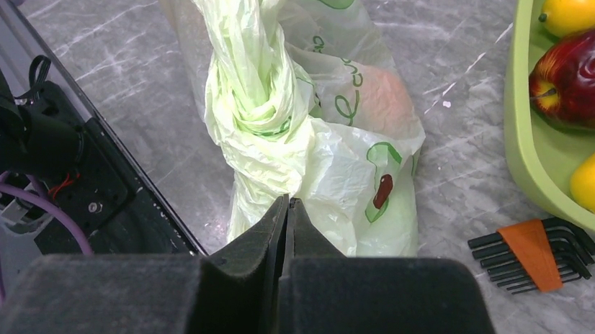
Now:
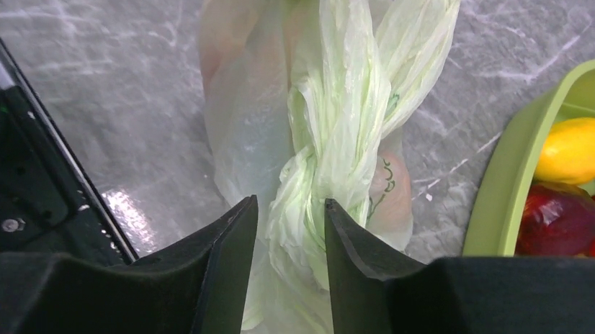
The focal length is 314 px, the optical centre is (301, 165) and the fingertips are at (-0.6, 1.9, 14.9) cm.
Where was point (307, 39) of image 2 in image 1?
out of view
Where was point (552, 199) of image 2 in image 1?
[584, 39]
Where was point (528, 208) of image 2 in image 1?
[556, 61]
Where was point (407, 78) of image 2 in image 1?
out of view
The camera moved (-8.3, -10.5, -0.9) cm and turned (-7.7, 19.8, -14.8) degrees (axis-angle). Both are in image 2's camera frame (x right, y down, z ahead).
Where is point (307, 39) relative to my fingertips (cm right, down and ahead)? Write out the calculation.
Match in image 1: out of view, so can't triangulate
Estimated depth ≈ 14.5 cm
Right of the camera = (x − centre x) × depth ÷ focal length = (307 − 301) × 14.5 ÷ 314 = 0.3 cm
Down from the camera = (y − centre y) × depth ÷ focal length = (39 − 165) × 14.5 ÷ 314 = -5.8 cm
Offset = (right, down, depth) − fingertips = (0.3, -5.8, 14.5) − (-0.6, 1.9, 14.9) = (0.9, -7.7, -0.4) cm
Is that point where the fingertips would close? no
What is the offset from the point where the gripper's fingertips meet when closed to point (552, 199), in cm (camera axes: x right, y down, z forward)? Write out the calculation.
Match in image 1: (584, 39)
Lens distortion: small
Corrected for the turn = (584, 39) rotated by (7.7, -19.8, 14.8) degrees = (459, 73)
Parallax in y = 73 − 199 = -126 px
Pixels from centre = 73 − 165 = -92 px
Depth = (focal length × move down − pixels from centre × move ahead) ÷ parallax = (314 × (-10.5) − (-92) × (-0.9)) ÷ (-126) = (-3297 − 82.8) ÷ (-126) = -3379.8 ÷ (-126) = 26.8 cm
Right of the camera ≈ 21.8 cm
Down from the camera ≈ 3.0 cm
Offset = (right, down, depth) − fingertips = (21.8, 3.0, 26.8) − (-0.6, 1.9, 14.9) = (22.4, 1.1, 11.9) cm
Is that point where the fingertips would close? no
